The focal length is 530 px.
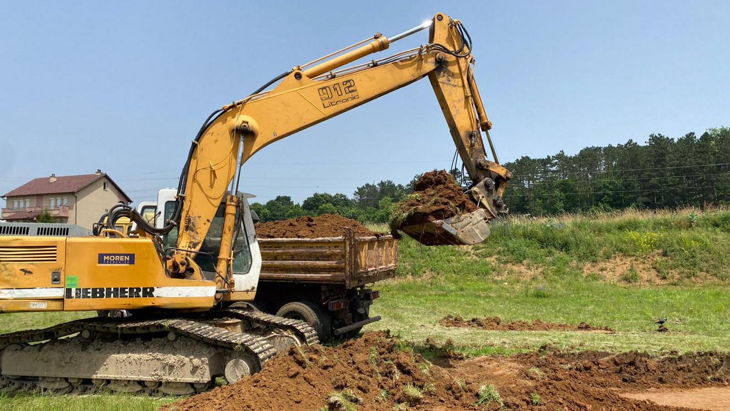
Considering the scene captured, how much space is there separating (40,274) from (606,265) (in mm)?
18595

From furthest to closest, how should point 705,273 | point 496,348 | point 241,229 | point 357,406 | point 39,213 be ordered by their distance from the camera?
point 39,213
point 705,273
point 496,348
point 241,229
point 357,406

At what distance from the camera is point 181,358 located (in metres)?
6.21

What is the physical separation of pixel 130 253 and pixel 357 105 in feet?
11.6

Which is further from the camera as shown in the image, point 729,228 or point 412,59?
point 729,228

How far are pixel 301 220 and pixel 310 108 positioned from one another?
11.0 ft

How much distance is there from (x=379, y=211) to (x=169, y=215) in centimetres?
2287

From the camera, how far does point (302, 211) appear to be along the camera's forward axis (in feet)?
161

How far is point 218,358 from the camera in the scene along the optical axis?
246 inches

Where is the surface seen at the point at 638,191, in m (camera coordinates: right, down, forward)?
(25.03, -1.31, 48.59)

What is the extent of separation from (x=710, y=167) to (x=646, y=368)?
4594cm

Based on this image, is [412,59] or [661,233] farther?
[661,233]

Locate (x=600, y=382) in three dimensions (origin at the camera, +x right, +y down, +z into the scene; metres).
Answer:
(2.96, 2.22, 6.68)

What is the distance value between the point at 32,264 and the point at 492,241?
19034mm

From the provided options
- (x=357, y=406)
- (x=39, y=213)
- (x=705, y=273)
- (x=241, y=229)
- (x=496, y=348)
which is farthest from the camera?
(x=39, y=213)

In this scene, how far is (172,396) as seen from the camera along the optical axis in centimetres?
627

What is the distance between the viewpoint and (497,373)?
7.16 m

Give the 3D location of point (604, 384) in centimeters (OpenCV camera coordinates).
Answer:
(298, 223, 663)

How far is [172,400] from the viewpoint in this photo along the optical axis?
598 cm

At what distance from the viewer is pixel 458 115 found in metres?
7.75

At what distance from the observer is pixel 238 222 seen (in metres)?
7.02

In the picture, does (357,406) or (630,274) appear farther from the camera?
(630,274)

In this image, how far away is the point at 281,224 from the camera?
10109 mm
